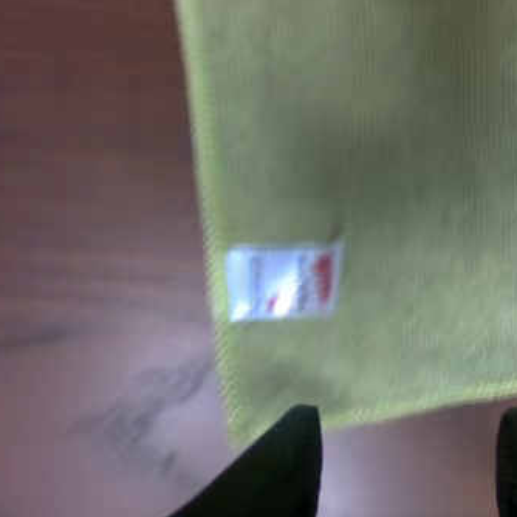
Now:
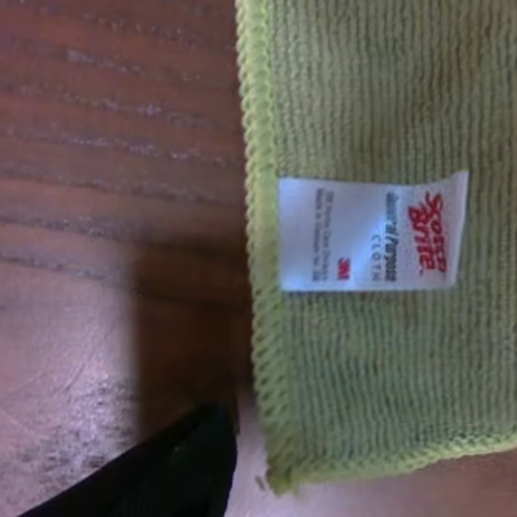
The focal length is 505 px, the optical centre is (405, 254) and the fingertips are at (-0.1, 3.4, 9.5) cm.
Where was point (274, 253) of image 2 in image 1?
[225, 298]
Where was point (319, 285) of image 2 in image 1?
[254, 317]
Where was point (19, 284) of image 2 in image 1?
[88, 312]
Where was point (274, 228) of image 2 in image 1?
[224, 283]
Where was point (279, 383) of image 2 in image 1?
[230, 379]
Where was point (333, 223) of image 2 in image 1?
[261, 278]
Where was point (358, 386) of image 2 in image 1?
[283, 379]
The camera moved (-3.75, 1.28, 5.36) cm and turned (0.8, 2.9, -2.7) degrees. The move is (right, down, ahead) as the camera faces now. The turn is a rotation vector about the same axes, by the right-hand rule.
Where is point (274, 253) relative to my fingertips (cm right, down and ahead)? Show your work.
Same point in image 1: (225, 298)
Lens distortion: small
With the camera's turn undone = (225, 298) rotated by (-0.8, -2.9, 2.7) degrees = (193, 297)
Disparity in x = 193 − 274 = -81 px
Pixels from centre = 193 − 405 = -212 px
Depth = (focal length × move right − pixels from centre × move ahead) / disparity = (505 × (-3.75) − (-212) × 5.36) / (-81) = (-1893.75 − (-1136.32)) / (-81) = -757.43 / (-81) = 9.4 cm
Right of the camera = (x − centre x) × depth / focal length = (274 − 405) × 9.4 / 505 = -2.4 cm
Down from the camera = (y − centre y) × depth / focal length = (253 − 254) × 9.4 / 505 = 0.0 cm
From the fingertips = (right, down, depth) − fingertips = (-2.4, 0.0, 9.4) − (-0.1, 3.4, 9.5) = (-2.3, -3.4, -0.1) cm
Would the fingertips close on that exact spot? no
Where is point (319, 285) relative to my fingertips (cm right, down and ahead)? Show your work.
Same point in image 1: (254, 317)
Lens distortion: small
With the camera's turn undone = (254, 317) rotated by (-0.8, -2.9, 2.7) degrees = (222, 317)
Disparity in x = 222 − 319 = -97 px
Pixels from centre = 222 − 405 = -183 px
Depth = (focal length × move right − pixels from centre × move ahead) / disparity = (505 × (-3.75) − (-183) × 5.36) / (-97) = (-1893.75 − (-980.88)) / (-97) = -912.87 / (-97) = 9.4 cm
Right of the camera = (x − centre x) × depth / focal length = (319 − 405) × 9.4 / 505 = -1.6 cm
Down from the camera = (y − centre y) × depth / focal length = (285 − 254) × 9.4 / 505 = 0.6 cm
From the fingertips = (right, down, depth) − fingertips = (-1.6, 0.6, 9.4) − (-0.1, 3.4, 9.5) = (-1.5, -2.8, -0.1) cm
Would the fingertips close on that exact spot? no
